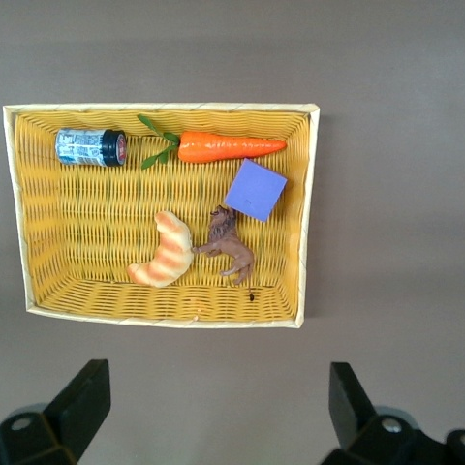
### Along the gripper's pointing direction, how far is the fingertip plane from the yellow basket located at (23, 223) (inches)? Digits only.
13.4

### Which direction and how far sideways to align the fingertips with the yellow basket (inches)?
11.2 left

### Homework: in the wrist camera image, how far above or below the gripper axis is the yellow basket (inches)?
1.4 up

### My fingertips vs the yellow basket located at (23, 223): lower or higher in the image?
lower

